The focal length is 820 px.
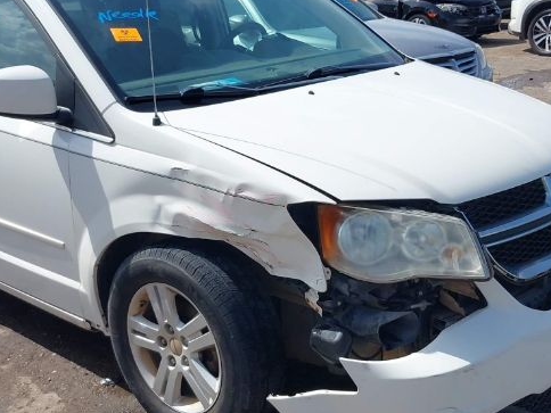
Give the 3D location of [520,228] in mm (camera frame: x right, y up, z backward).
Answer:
(804, -72, -2737)

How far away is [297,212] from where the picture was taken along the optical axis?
2.63 metres

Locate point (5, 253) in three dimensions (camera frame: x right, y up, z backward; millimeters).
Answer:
(-1288, -222, -3808)

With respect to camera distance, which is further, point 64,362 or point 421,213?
point 64,362

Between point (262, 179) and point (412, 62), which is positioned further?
point (412, 62)

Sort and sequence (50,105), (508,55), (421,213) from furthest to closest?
(508,55)
(50,105)
(421,213)

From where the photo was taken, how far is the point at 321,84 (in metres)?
3.46

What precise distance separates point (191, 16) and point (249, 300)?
1527mm

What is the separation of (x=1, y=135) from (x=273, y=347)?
5.34 feet

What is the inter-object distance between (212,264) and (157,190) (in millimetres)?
349

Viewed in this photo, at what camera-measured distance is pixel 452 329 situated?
2531 mm

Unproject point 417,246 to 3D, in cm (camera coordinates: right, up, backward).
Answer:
(44, -12, -257)

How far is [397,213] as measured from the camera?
256 centimetres

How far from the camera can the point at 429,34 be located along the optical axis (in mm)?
8341

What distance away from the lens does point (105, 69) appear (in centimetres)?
325

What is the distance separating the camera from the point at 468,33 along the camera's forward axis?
1559 centimetres

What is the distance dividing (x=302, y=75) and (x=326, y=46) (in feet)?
1.60

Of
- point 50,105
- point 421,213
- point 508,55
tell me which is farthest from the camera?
point 508,55

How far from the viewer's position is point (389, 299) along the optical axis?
8.59 ft

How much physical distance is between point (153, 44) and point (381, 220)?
1.44 metres

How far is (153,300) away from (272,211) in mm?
747

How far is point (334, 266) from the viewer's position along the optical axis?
2613mm
